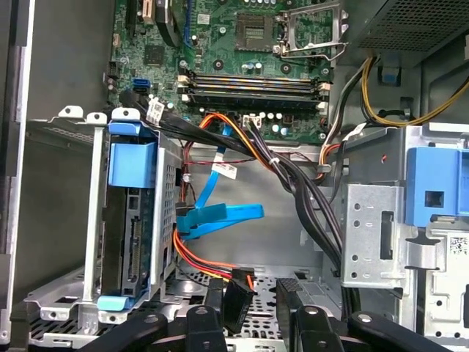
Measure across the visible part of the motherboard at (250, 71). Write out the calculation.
Real size: about 24.5 cm
Edge pixels: (108, 71), (331, 71)
Apparent size = 331 - 108 = 223 px
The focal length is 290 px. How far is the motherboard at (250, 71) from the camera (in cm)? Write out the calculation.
Depth = focal length * real size / apparent size = 290 * 24.5 / 223 = 31.9 cm
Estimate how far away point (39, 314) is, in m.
0.172
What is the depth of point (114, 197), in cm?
18.1
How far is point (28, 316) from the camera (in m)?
0.164
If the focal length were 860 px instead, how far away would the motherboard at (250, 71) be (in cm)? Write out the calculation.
Depth = focal length * real size / apparent size = 860 * 24.5 / 223 = 94.5 cm
